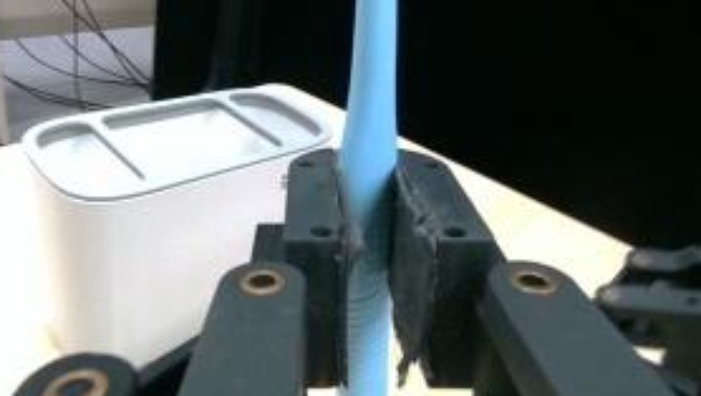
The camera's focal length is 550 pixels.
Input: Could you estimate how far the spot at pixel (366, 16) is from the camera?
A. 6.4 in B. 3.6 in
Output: B. 3.6 in
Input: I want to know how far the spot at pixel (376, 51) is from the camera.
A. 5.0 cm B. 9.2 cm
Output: B. 9.2 cm
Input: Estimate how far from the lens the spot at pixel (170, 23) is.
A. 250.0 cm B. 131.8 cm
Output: B. 131.8 cm
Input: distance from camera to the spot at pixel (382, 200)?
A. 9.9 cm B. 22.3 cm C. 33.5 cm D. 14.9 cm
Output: A. 9.9 cm
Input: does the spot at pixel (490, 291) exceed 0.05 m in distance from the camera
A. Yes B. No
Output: A. Yes
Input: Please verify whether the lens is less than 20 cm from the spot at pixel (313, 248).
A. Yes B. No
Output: A. Yes
